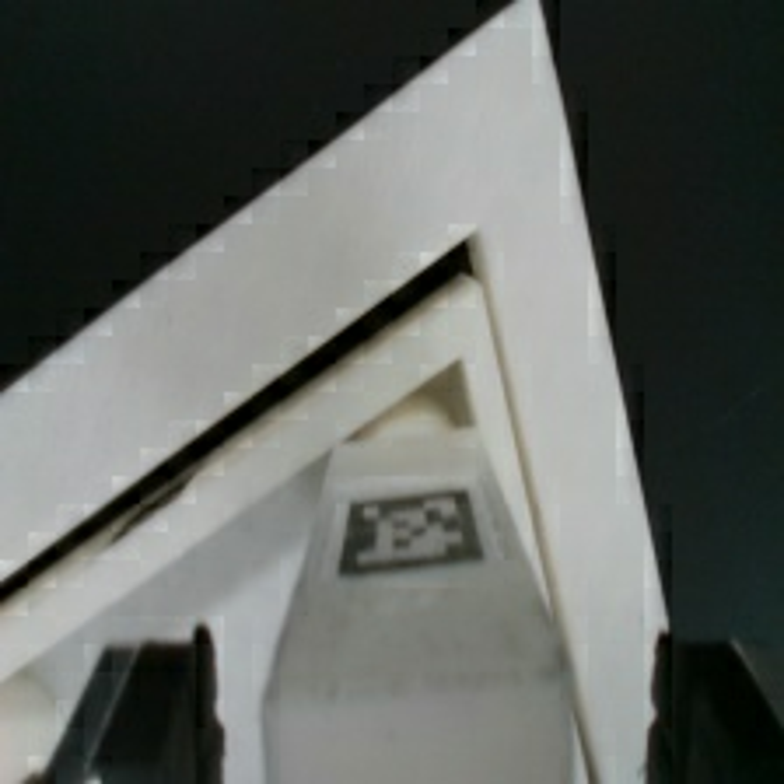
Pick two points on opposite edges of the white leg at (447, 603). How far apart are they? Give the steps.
True size: about 3.1 cm
Edge pixels: (295, 603), (547, 603)
Size in pixels = 547 - 295 = 252 px
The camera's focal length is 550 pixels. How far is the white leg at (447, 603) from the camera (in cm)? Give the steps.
Depth = focal length * true size / size in pixels = 550 * 3.1 / 252 = 6.8 cm
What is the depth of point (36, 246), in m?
0.135
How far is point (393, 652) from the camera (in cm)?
6.2
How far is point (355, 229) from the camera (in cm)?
10.8
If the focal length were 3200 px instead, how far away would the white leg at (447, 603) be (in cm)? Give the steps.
Depth = focal length * true size / size in pixels = 3200 * 3.1 / 252 = 39.4 cm
